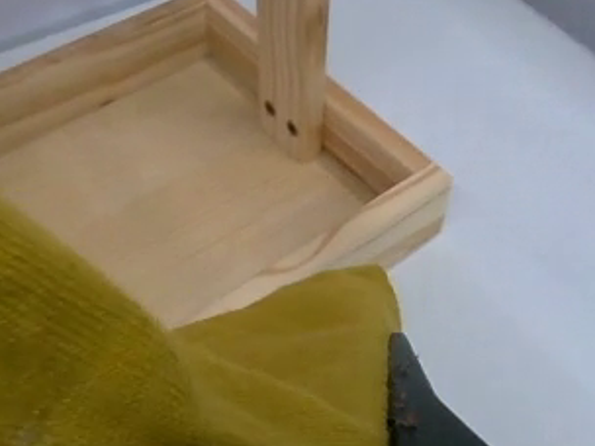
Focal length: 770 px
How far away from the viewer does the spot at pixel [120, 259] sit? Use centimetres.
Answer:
The depth is 45.4 centimetres.
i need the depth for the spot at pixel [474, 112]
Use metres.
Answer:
The camera is 0.546 metres from the spot at pixel [474, 112].
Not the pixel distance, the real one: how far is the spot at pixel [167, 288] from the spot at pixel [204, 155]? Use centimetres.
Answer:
The distance is about 10.6 centimetres.
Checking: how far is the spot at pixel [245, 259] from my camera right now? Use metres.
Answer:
Its depth is about 0.454 metres.
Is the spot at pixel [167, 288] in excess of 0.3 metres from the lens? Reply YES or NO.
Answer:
YES
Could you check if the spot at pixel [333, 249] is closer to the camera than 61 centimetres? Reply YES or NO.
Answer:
YES
